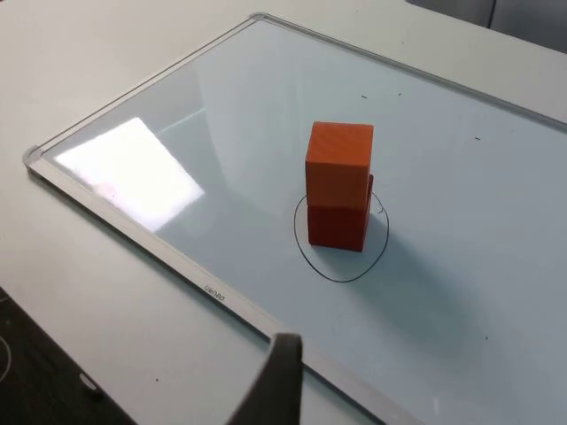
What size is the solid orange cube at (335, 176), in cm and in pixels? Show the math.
True size ≈ 6.7 cm
Opposite edges: (333, 206), (341, 123)
Size in the image = √((341 − 333)² + (206 − 123)²) = 83 px
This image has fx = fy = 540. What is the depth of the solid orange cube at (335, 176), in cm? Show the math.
Depth = focal length × true size ÷ size in the image = 540 × 6.7 ÷ 83 = 43.6 cm
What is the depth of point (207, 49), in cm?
72.8
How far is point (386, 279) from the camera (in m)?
0.46
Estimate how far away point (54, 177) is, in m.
0.56
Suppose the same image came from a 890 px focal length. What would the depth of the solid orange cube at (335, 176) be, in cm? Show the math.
Depth = focal length × true size ÷ size in the image = 890 × 6.7 ÷ 83 = 71.8 cm
